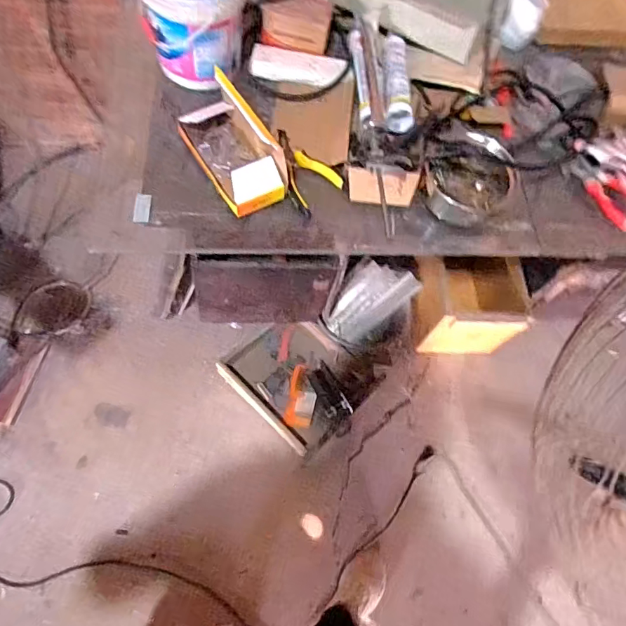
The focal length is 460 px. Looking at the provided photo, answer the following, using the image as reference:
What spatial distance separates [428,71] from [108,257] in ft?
4.091

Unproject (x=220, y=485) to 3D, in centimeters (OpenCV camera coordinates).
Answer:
(-28.5, 53.1, 140.5)

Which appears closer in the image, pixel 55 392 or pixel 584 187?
pixel 584 187

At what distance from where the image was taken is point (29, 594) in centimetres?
124.2

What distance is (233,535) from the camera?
53.74 inches

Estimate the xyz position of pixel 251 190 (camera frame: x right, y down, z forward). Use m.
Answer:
(-0.100, -0.199, 0.744)

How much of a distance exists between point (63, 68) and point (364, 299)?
3.819 ft

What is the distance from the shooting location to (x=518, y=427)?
1.470m

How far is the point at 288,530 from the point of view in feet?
4.475

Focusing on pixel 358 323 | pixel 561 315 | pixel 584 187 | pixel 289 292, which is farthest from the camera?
pixel 358 323

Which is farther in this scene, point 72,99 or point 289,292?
point 72,99

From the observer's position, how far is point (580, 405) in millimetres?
1375

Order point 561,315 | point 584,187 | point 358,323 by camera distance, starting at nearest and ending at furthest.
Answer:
point 584,187 → point 561,315 → point 358,323

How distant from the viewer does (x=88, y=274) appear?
5.278 ft

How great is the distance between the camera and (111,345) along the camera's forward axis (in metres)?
1.510

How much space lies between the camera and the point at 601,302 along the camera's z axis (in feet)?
4.274

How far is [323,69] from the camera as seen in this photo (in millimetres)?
904

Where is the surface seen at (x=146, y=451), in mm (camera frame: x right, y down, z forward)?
(-522, 434, 1434)

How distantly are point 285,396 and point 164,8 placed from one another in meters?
1.066

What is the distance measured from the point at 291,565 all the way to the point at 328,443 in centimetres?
35.8

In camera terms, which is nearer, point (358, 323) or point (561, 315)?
point (561, 315)

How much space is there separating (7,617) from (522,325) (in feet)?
5.446

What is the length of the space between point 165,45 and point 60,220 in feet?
3.740
